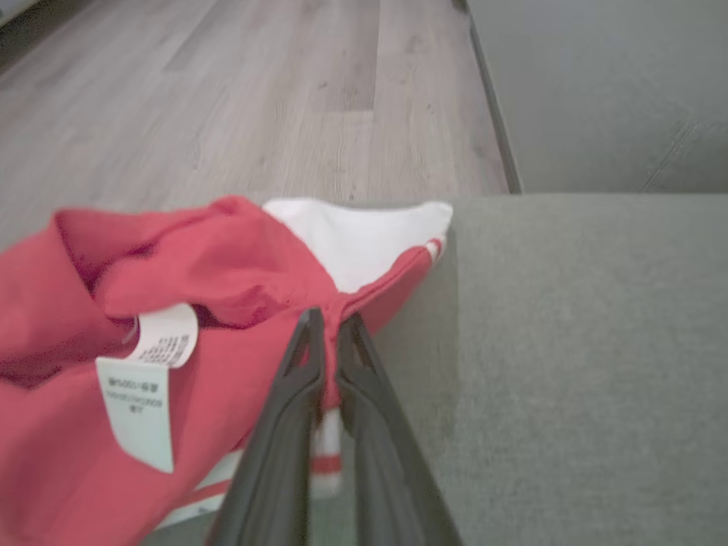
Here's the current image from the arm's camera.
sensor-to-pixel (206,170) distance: 88.1 cm
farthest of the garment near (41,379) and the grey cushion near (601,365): the grey cushion
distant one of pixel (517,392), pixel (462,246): pixel (462,246)
